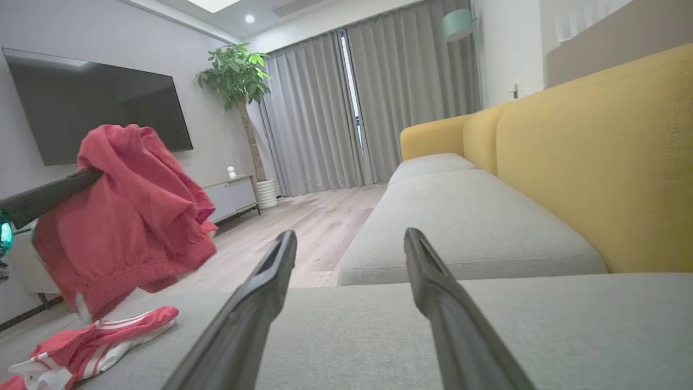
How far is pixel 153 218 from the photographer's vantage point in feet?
0.749

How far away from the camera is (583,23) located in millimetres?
1248

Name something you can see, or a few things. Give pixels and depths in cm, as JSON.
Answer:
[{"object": "yellow backrest", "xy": [595, 162], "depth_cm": 54.4}]

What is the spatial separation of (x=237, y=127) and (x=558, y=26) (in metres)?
3.239

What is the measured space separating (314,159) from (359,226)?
2.141m

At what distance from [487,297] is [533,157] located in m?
0.745

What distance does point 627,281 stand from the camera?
348mm

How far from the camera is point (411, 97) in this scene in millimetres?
3299

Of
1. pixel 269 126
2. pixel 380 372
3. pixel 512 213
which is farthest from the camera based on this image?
pixel 269 126

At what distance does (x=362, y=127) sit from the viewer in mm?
3575

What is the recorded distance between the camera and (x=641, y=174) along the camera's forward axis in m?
0.430

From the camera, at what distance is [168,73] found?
254.2cm

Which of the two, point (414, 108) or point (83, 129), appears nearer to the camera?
point (83, 129)

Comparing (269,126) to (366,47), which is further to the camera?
(269,126)

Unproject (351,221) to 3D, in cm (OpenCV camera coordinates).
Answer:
(3.3, 4.0, 215.5)

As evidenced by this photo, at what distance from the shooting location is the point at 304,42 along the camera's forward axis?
11.336 ft

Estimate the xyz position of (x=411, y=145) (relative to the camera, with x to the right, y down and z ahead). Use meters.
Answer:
(0.645, -0.717, 2.684)

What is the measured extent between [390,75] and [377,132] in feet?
2.318
